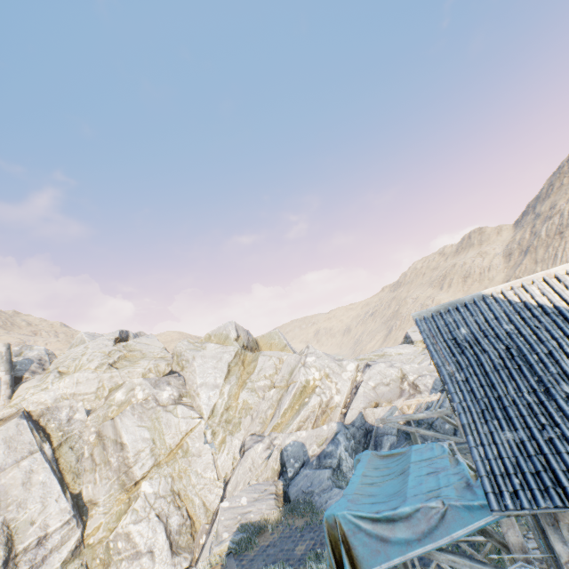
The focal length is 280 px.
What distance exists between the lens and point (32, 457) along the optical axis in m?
20.3

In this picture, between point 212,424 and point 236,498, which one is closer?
point 236,498

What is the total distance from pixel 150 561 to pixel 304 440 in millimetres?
11737

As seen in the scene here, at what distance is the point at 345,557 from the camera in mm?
5414

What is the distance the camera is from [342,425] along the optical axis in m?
17.4

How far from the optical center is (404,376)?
19891mm

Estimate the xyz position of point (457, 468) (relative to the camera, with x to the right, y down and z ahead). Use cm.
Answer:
(367, 390, 604)

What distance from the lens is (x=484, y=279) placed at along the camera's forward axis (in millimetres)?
79000

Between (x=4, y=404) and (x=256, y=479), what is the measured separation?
2122 centimetres

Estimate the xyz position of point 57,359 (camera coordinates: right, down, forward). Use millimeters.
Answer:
(-22044, 7291, 27609)

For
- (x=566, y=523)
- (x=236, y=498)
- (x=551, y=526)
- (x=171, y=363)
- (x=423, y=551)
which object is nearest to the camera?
(x=566, y=523)

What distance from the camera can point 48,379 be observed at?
24.5 metres

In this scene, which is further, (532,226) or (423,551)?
(532,226)

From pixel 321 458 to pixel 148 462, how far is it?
526 inches

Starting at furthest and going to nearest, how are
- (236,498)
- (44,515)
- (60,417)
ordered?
(60,417), (44,515), (236,498)

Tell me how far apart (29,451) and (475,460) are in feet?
92.9

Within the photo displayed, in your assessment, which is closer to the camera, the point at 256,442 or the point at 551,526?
the point at 551,526

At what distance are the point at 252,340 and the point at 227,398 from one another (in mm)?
9133

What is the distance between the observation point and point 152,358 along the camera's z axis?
29078 mm

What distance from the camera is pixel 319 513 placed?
470 inches

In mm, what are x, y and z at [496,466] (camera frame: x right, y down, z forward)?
(3170, 2719, 4254)

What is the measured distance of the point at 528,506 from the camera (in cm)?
380

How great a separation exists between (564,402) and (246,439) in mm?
20206
